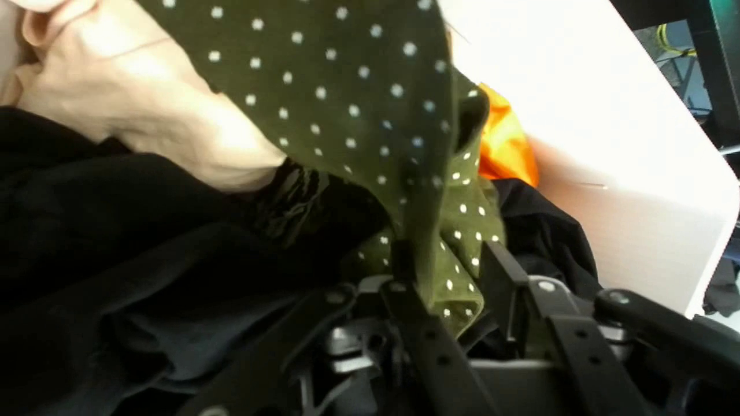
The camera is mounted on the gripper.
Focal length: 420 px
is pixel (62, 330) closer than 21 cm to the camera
yes
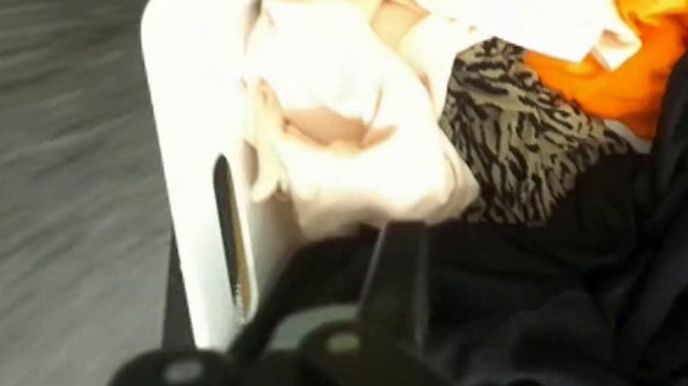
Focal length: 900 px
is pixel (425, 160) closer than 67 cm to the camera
yes
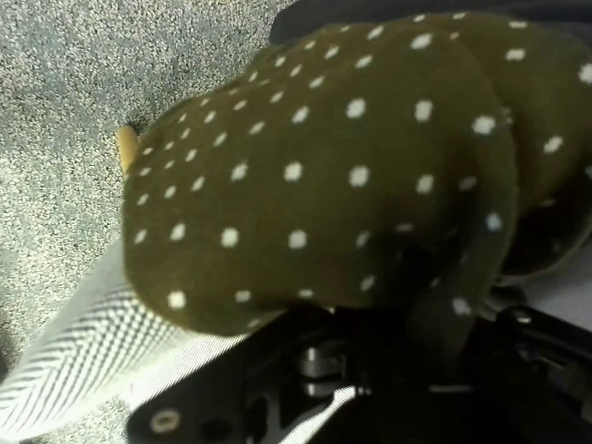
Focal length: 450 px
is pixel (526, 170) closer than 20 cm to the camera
yes
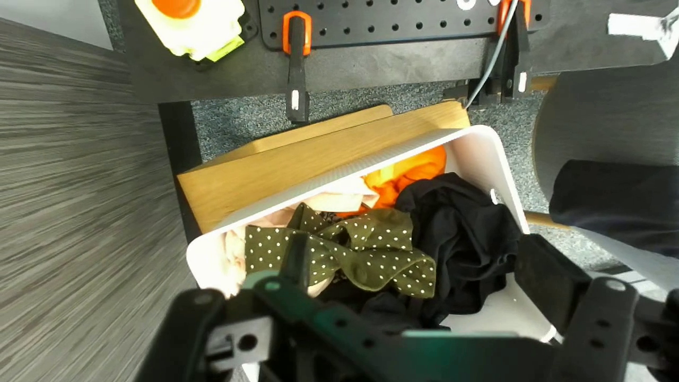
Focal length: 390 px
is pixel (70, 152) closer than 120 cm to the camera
yes
